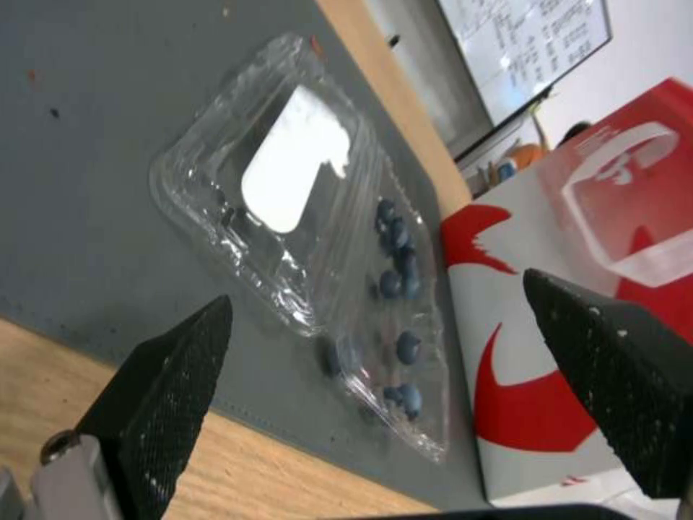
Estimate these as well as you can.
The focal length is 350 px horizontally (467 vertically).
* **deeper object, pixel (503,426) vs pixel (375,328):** pixel (503,426)
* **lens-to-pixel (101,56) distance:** 15.0 centimetres
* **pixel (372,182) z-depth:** 35.6 centimetres
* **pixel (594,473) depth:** 28.3 centimetres
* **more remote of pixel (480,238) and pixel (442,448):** pixel (480,238)
